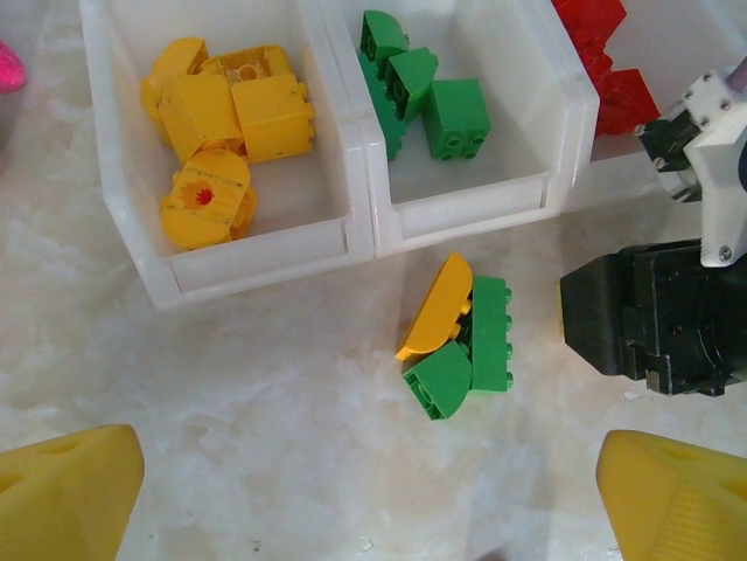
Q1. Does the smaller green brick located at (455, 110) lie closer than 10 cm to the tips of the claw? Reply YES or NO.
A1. NO

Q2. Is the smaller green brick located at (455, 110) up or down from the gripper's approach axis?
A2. up

